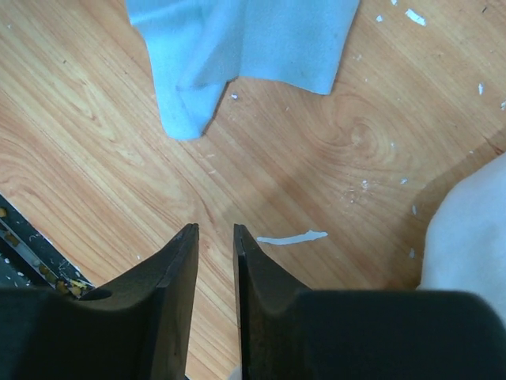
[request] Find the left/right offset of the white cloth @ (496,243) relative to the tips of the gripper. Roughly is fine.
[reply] 10 cm right
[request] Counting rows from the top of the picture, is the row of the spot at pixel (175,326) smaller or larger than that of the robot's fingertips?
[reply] larger
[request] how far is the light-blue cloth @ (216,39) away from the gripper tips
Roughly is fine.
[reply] 8 cm
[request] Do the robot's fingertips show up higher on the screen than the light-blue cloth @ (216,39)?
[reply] no
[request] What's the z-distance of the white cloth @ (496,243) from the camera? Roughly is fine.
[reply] 12 cm
